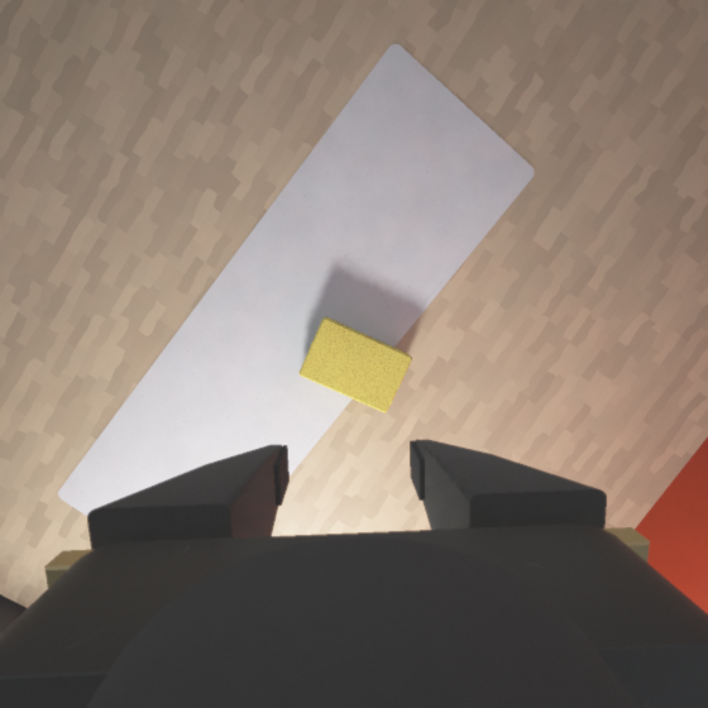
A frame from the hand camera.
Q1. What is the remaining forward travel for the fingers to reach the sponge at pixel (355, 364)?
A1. around 26 centimeters

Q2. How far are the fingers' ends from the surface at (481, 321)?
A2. around 34 centimeters

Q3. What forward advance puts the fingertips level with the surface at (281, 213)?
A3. around 30 centimeters

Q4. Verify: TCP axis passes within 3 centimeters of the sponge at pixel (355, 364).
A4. yes

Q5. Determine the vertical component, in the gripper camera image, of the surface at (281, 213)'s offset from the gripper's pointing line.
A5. up: 17 centimeters

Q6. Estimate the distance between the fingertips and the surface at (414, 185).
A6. around 37 centimeters

